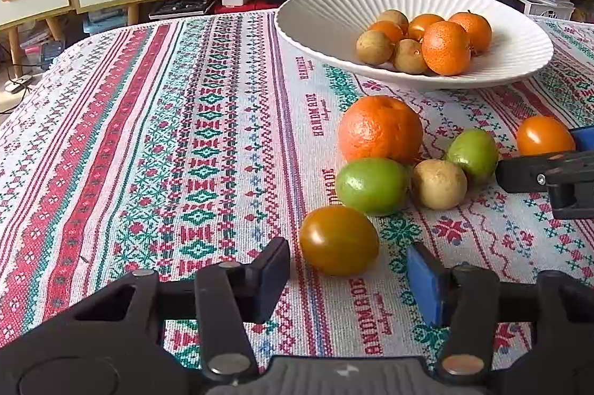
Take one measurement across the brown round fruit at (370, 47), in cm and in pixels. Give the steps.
Physical size: about 2.6 cm
Endpoints: (356, 47), (394, 47)
Apparent size = 394 - 356 = 38 px
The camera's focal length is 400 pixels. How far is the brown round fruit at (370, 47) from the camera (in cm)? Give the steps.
Depth = focal length * physical size / apparent size = 400 * 2.6 / 38 = 27.4 cm
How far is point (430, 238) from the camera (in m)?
0.17
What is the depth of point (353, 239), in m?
0.15
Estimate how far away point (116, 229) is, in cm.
16.7
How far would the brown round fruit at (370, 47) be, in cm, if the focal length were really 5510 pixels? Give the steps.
Depth = focal length * physical size / apparent size = 5510 * 2.6 / 38 = 377.0 cm
